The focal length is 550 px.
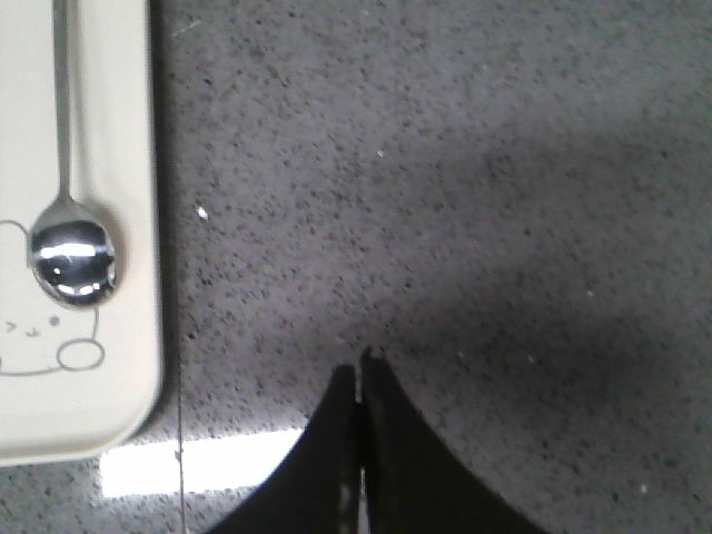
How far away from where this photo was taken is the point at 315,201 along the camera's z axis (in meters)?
0.244

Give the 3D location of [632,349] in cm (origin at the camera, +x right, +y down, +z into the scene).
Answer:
(11.5, 3.9, 22.7)

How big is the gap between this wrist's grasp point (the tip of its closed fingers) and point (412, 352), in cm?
11.8

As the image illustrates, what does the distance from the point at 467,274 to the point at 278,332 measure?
8.5 cm

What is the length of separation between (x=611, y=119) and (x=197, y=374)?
0.692ft

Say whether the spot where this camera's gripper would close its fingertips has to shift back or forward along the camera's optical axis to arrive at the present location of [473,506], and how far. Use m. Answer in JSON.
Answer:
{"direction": "back", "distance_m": 0.051}

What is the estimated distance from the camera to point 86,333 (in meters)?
0.240

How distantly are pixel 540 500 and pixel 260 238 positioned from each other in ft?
0.519

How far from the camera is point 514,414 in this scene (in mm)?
226

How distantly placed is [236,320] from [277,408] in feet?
0.136

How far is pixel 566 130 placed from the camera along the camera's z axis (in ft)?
0.793

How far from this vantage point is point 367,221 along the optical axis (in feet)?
0.791

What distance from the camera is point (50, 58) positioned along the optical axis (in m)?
0.260

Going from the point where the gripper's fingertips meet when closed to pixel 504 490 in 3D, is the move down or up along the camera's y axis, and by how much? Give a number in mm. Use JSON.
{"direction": "down", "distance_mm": 63}

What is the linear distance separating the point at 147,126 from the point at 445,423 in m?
0.180

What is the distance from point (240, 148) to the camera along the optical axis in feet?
0.819

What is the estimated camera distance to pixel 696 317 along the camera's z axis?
8.94 inches

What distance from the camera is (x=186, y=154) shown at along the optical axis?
25.1cm

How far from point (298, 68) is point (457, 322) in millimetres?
135

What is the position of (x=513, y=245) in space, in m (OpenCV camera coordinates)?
(0.069, -0.004, 0.236)

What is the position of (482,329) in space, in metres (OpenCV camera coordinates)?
(0.055, 0.032, 0.232)

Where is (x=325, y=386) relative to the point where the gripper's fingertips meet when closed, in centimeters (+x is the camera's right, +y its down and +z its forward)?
(-1.4, 2.4, 11.6)
